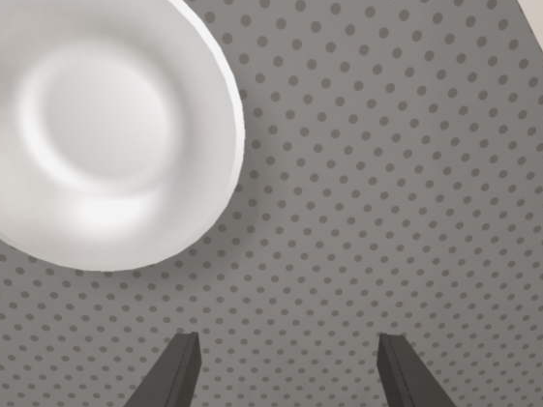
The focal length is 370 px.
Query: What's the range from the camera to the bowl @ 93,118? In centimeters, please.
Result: 16.1
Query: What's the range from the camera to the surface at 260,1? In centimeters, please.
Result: 15.2
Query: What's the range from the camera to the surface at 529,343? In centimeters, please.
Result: 23.1
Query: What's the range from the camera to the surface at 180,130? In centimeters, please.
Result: 16.5
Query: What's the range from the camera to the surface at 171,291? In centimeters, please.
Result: 20.1
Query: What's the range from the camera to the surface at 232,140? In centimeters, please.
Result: 14.6
